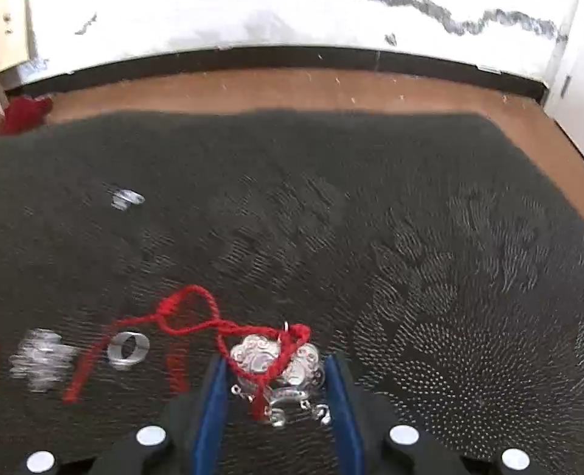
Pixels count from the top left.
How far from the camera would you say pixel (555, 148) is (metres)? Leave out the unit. 1.146
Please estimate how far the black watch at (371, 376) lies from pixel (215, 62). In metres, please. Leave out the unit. not in the image
